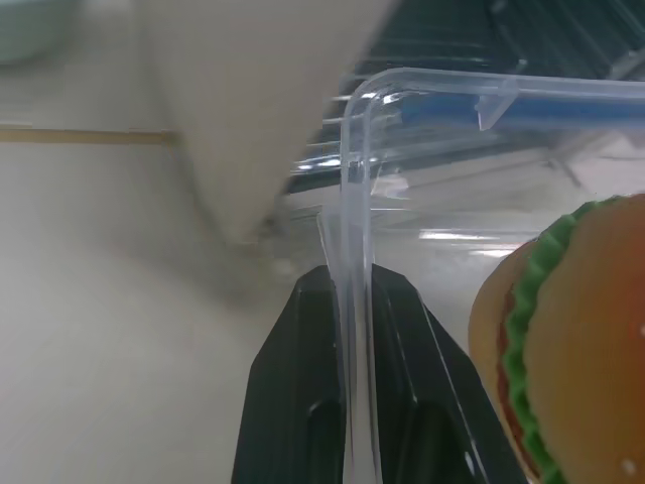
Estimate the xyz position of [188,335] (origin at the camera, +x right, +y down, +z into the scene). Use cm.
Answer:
(-5.4, 3.7, 16.0)

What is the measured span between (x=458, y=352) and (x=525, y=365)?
0.04m

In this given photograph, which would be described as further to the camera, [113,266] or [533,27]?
[533,27]

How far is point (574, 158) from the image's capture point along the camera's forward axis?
10.03 inches

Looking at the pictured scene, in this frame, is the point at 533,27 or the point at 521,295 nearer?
the point at 521,295

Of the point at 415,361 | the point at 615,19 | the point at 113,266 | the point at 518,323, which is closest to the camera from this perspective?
the point at 415,361

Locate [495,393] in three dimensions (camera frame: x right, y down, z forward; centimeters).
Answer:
(4.5, 4.0, 10.4)

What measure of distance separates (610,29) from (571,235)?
0.797ft

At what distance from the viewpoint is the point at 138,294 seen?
16.1 cm

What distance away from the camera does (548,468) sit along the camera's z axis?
0.284ft

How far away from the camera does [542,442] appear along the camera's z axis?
89mm

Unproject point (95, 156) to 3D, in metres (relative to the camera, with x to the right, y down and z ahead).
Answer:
(-0.103, -0.039, 0.178)

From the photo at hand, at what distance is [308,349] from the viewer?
2.57 inches

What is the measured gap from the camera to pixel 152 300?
161 millimetres

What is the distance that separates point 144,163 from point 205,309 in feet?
0.24

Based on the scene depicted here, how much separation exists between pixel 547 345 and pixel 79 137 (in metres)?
0.20

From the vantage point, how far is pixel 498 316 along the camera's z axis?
0.383ft

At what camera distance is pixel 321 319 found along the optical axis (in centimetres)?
7.1

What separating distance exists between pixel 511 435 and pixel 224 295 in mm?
117

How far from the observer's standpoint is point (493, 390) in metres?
0.10

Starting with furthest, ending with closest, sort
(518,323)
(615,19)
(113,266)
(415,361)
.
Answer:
(615,19), (113,266), (518,323), (415,361)

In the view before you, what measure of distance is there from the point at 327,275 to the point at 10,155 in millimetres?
165

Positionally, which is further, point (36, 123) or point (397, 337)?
point (36, 123)
